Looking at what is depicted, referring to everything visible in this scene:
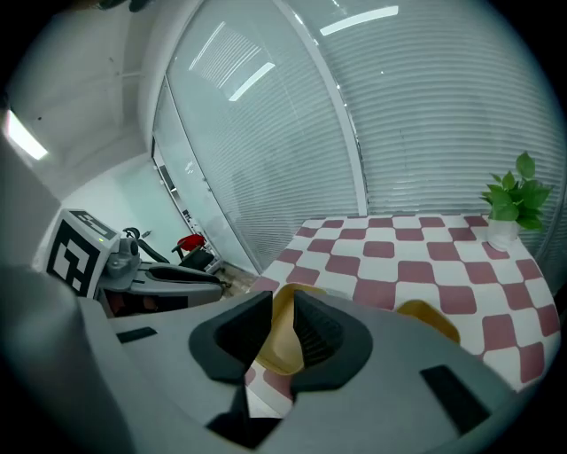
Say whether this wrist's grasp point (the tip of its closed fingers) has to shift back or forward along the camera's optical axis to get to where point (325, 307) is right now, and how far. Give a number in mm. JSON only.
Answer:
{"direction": "back", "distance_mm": 36}

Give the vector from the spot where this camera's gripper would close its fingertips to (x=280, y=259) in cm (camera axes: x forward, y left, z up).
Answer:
(32.9, 0.4, -6.4)

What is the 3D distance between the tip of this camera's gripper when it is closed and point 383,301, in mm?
237

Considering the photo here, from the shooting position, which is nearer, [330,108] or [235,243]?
[330,108]

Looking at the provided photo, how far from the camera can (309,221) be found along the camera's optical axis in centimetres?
60.1

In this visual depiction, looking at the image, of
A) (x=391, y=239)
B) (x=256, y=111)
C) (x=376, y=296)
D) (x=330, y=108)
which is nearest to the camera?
(x=376, y=296)

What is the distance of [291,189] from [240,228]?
662mm

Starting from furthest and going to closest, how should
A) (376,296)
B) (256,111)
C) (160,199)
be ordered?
(160,199)
(256,111)
(376,296)

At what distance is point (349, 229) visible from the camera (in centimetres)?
44.3

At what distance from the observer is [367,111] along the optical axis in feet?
1.018

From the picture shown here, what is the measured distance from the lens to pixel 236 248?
1.369 meters

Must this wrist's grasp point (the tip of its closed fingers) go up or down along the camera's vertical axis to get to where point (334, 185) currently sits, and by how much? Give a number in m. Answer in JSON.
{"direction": "up", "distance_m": 0.209}

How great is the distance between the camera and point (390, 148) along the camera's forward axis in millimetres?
333

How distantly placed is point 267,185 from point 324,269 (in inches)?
20.87

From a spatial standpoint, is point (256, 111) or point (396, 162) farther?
point (256, 111)

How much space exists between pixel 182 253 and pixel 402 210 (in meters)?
2.054

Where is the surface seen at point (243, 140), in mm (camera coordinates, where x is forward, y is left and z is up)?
(624, 213, 443)

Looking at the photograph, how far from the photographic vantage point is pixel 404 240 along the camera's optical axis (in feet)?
0.964

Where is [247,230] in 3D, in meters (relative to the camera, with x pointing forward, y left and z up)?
(1.073, 0.295, -0.055)

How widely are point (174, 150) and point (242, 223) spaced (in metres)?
1.133

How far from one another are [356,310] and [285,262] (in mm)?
360

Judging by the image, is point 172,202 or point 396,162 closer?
point 396,162

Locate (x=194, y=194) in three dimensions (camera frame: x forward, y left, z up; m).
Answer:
(1.281, 0.969, 0.322)

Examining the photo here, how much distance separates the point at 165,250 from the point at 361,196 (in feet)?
10.260

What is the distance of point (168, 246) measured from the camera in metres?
2.133

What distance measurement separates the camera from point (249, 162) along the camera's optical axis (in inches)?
26.91

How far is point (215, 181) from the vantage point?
95.1cm
